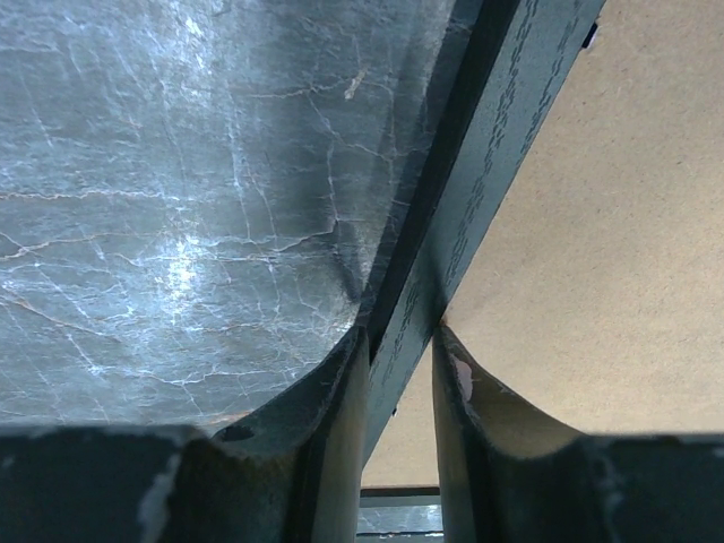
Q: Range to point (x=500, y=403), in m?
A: 0.084 meters
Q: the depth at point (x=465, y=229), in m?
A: 0.125 meters
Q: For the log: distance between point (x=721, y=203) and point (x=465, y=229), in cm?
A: 6.7 centimeters
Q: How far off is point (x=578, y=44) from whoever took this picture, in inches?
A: 3.6 inches
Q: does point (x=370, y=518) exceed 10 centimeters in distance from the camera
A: Yes
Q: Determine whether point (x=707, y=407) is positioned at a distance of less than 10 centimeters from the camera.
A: No
